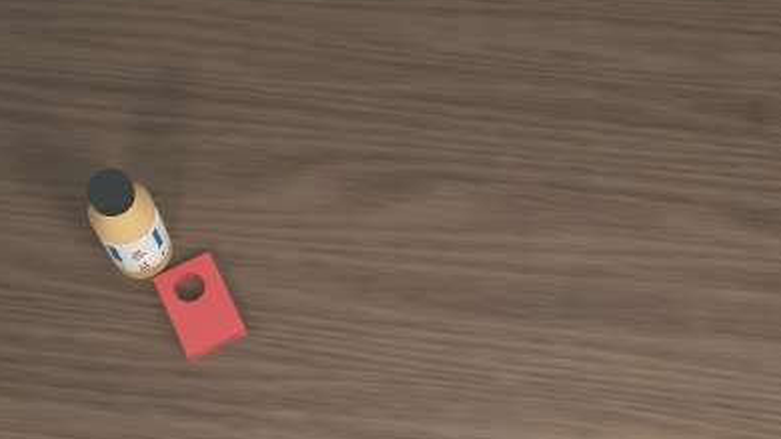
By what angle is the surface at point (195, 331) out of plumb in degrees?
90
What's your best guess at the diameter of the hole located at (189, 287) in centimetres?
2.3
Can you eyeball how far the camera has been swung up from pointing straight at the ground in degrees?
21
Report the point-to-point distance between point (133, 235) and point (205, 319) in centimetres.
9.0
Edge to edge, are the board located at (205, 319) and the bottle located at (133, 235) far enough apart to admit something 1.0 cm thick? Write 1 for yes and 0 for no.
0
